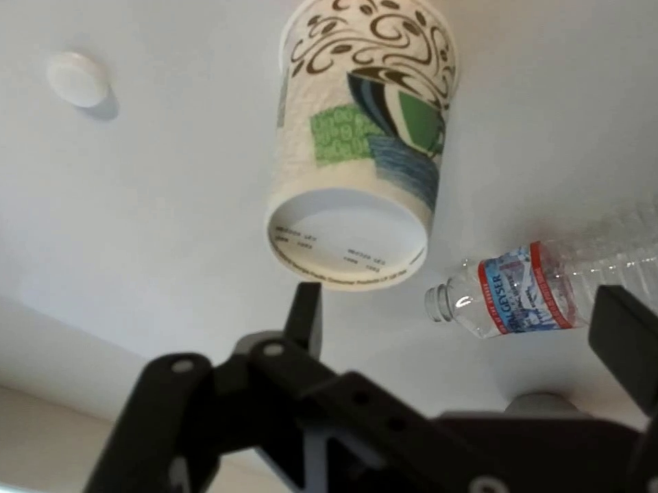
(1) Would you say the cup near (358, 123) lies more than 13 inches from where the camera is?
Solution: no
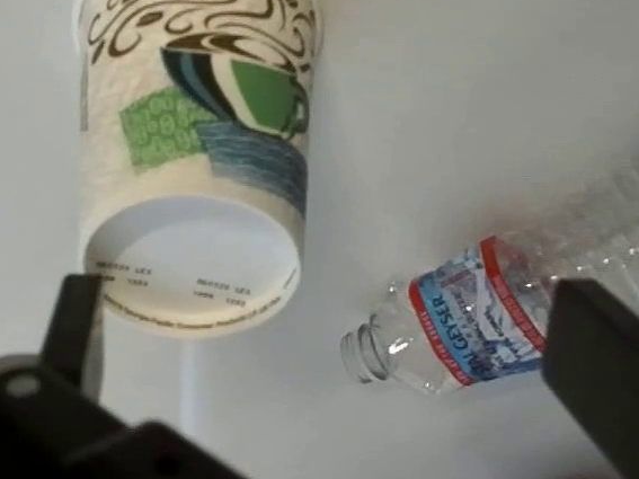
(2) Would you say the whitish paper cup near (200, 115) lies more than 6.4 inches from where the camera is?
Solution: yes
